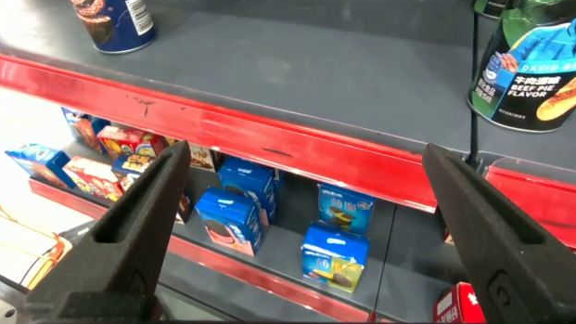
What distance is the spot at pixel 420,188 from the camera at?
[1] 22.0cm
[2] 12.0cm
1
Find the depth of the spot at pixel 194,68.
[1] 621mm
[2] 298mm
2
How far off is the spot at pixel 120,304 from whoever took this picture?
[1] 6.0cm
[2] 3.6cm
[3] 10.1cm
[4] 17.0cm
1
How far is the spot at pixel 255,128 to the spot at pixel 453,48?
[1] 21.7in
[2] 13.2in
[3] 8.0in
3
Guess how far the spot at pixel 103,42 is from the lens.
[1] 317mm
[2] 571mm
1
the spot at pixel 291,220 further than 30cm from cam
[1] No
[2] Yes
2
